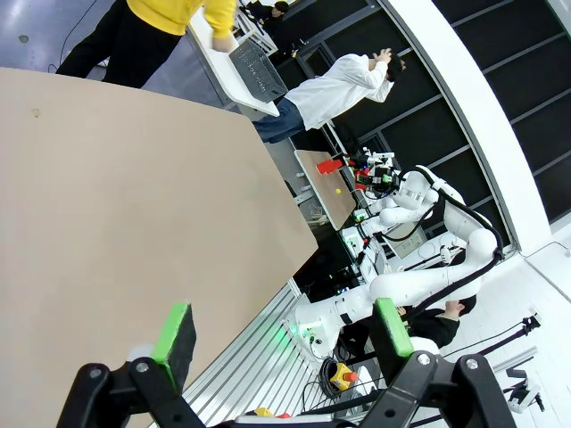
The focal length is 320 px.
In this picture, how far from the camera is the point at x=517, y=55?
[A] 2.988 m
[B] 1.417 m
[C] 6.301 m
A
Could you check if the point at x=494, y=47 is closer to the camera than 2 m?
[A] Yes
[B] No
B
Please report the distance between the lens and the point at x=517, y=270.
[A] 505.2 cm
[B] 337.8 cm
B
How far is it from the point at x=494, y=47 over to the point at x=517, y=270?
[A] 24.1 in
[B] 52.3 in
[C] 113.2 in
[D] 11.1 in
C
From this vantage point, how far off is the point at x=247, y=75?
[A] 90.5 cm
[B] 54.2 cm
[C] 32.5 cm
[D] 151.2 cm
D
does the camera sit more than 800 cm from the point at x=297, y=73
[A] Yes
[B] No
B
